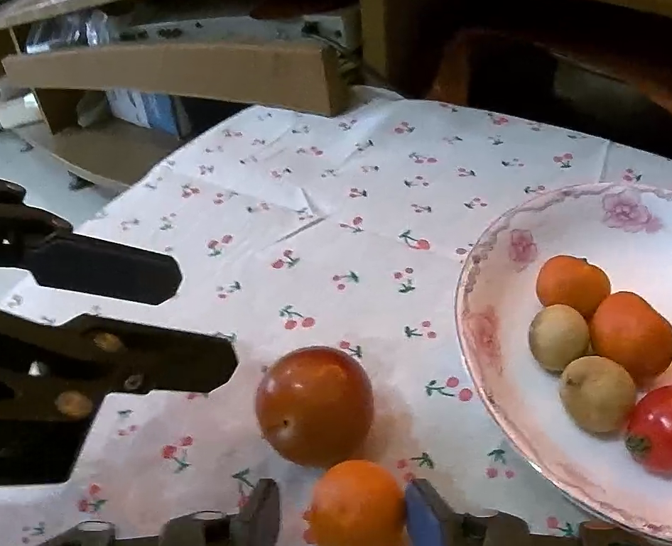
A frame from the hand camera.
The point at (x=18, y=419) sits 3.2 inches from the camera.
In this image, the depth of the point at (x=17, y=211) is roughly 5.6 inches.
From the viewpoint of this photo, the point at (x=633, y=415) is 6.1 inches away.
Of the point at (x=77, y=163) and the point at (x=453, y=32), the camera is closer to the point at (x=453, y=32).
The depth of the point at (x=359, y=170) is 13.2 inches.
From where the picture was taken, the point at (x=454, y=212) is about 11.4 inches away.
